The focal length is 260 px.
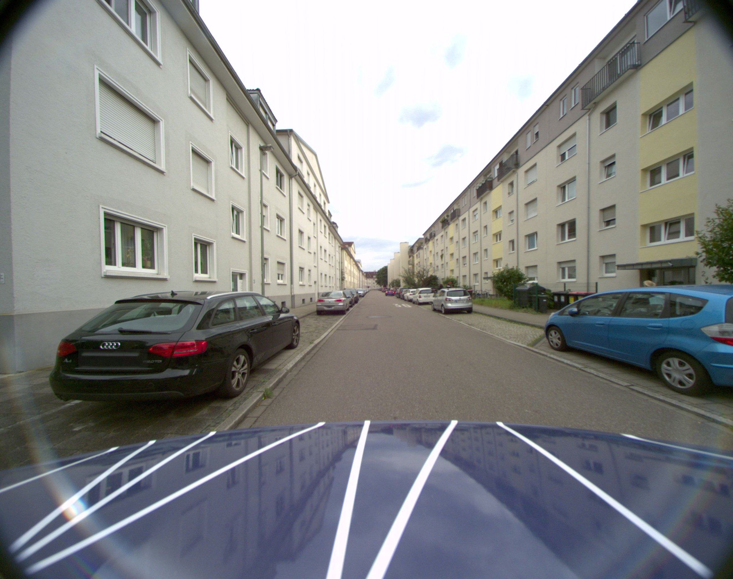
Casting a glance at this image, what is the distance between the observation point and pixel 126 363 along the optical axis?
8.37ft

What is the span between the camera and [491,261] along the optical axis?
2903 centimetres

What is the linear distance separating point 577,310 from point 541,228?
18.2 meters

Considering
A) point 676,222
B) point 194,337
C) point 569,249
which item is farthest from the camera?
point 569,249

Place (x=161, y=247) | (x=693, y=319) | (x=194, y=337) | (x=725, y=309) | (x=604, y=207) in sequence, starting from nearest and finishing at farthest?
(x=194, y=337) < (x=725, y=309) < (x=693, y=319) < (x=161, y=247) < (x=604, y=207)

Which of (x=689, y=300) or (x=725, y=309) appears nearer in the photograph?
(x=725, y=309)

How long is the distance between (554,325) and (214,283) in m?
10.9

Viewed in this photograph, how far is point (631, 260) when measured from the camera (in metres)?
13.2

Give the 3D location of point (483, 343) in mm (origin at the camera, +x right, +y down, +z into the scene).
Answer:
(3523, 1570, 7846)

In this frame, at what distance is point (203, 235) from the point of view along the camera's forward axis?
9.26 meters

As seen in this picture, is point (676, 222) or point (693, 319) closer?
point (693, 319)

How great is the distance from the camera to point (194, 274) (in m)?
9.15

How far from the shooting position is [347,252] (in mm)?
59262

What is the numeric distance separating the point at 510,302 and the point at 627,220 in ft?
23.5

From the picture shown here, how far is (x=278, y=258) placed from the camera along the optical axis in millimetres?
16525

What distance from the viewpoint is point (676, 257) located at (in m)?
11.3

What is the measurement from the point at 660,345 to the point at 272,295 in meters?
15.5

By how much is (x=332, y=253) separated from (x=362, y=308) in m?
20.0

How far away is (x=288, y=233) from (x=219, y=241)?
8.71 m

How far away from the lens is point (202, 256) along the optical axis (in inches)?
388

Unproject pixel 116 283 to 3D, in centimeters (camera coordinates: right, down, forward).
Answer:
(-598, -22, 613)

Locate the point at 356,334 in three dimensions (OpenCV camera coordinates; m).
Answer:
(-0.42, 1.51, 9.19)

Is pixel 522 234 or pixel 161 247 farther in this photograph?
pixel 522 234
